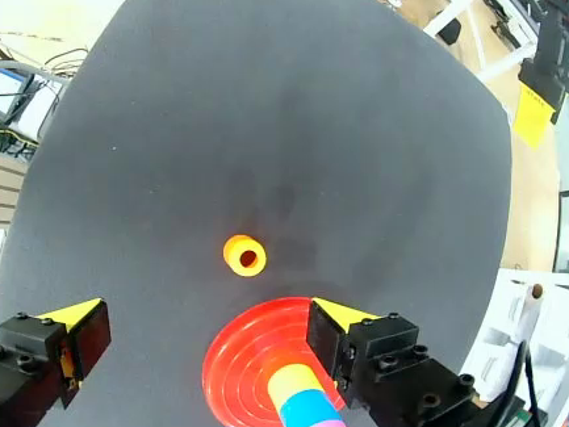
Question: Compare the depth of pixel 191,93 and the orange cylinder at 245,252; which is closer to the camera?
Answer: The orange cylinder at 245,252.

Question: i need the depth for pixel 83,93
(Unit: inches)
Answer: Somewhere near 8.5 inches.

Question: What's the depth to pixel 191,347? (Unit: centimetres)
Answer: Somewhere near 23.7 centimetres.

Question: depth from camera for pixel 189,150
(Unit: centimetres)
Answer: 24.5 centimetres.

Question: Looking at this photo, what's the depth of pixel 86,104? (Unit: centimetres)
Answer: I'd estimate 21.7 centimetres.

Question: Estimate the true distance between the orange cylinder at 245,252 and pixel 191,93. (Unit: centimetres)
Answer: My estimate is 16.5 centimetres.

